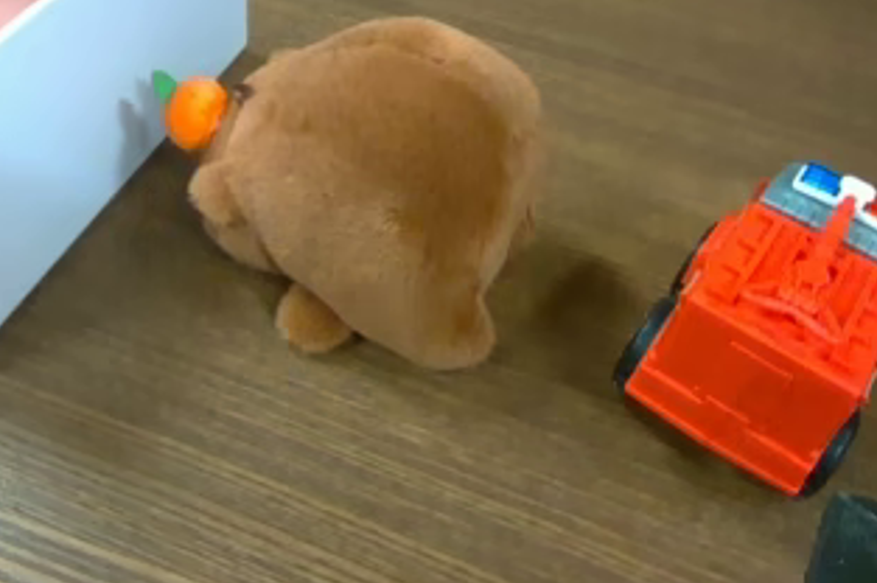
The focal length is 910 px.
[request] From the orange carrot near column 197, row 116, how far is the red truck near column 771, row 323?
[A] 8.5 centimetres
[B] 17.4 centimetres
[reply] [B] 17.4 centimetres
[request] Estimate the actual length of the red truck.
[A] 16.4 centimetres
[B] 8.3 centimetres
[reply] [B] 8.3 centimetres
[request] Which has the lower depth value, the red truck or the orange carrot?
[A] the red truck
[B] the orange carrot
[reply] [A] the red truck
